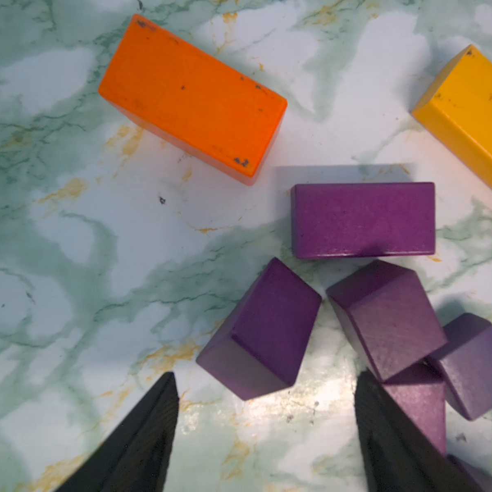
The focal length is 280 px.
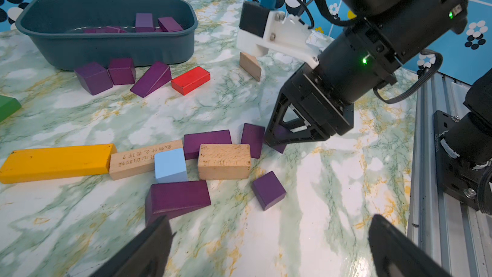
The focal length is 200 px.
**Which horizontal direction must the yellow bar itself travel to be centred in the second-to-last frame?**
Left

